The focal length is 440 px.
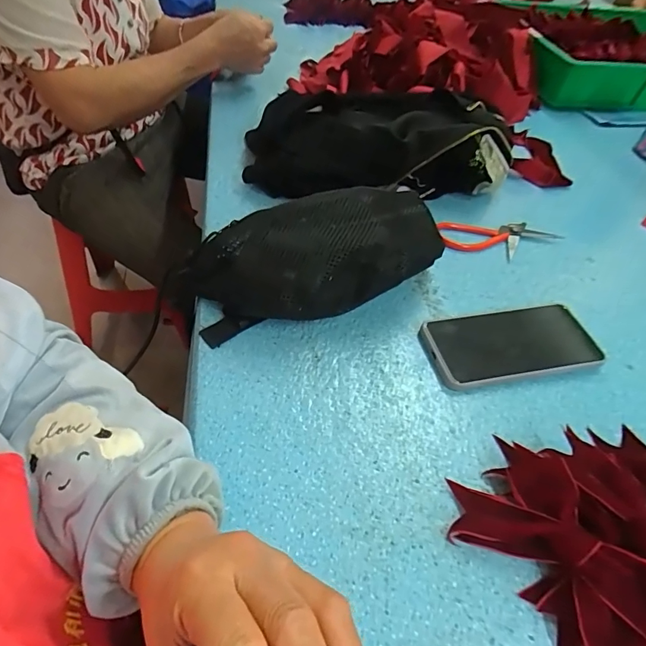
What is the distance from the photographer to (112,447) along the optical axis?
257mm

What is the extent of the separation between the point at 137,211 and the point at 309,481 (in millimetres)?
580

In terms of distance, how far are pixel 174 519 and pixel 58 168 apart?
74.0 centimetres

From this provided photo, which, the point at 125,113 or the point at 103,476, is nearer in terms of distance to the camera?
the point at 103,476

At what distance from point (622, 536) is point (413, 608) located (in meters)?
0.147

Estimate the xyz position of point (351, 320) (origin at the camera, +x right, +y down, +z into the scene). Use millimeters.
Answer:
(27, -2, 448)

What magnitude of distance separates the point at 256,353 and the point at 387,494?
16.6 cm

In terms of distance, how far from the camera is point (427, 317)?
461 mm

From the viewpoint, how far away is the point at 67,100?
0.573 m

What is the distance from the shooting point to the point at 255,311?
16.17 inches

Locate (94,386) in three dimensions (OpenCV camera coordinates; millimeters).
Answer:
(-159, 44, 291)

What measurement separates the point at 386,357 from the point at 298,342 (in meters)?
0.085

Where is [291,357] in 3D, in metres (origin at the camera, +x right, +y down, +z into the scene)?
(-0.031, 0.032, 0.409)

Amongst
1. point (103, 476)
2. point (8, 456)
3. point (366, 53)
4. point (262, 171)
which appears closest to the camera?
point (8, 456)

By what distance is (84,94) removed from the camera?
57.2cm

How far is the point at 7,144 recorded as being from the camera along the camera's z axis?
0.712 metres

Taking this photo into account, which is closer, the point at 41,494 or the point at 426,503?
the point at 41,494

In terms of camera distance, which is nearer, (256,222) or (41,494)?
(41,494)

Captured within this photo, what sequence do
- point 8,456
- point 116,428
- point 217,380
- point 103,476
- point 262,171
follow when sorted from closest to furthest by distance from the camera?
point 8,456 < point 103,476 < point 116,428 < point 217,380 < point 262,171

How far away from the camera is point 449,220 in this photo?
57.4cm

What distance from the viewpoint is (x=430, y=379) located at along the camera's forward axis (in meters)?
0.412

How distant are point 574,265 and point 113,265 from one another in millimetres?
1274

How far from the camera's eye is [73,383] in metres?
0.286
